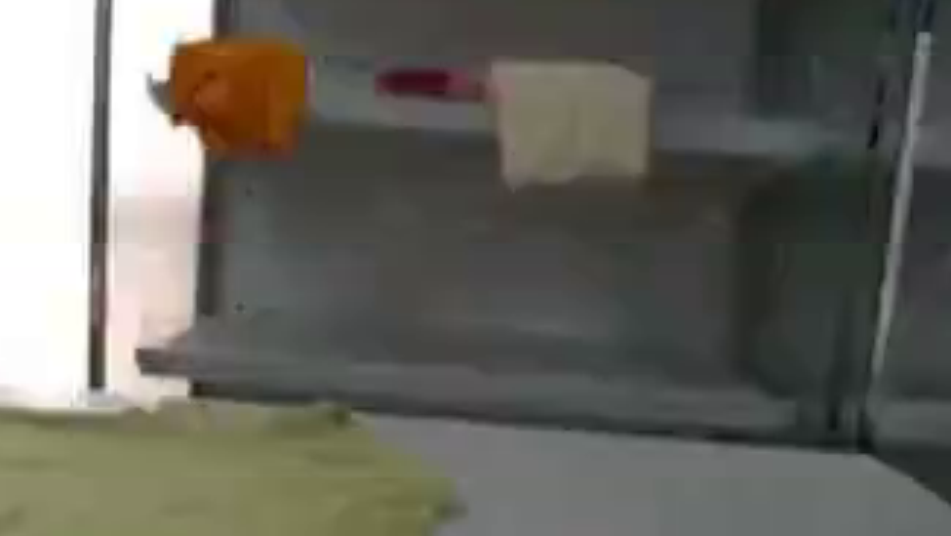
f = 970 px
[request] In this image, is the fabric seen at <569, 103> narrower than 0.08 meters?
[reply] no
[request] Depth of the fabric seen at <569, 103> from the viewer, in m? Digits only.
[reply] 1.24
